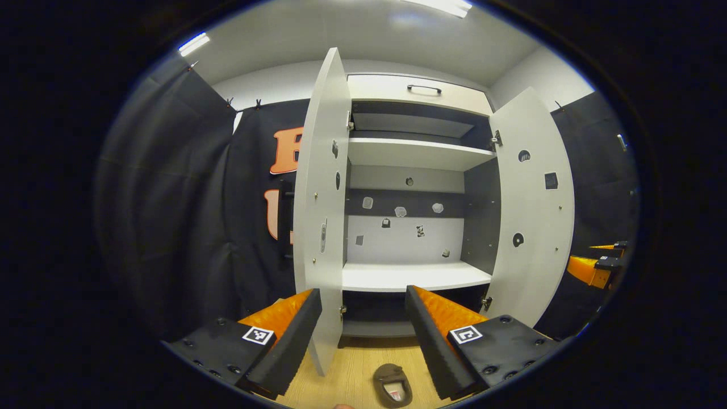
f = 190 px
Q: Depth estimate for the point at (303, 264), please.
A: approximately 20.9cm
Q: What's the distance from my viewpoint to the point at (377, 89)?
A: approximately 51.3cm
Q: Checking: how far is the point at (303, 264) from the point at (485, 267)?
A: approximately 61.3cm
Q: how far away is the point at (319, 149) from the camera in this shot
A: approximately 26.1cm
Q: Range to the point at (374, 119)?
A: approximately 67.2cm
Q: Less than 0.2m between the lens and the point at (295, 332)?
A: yes
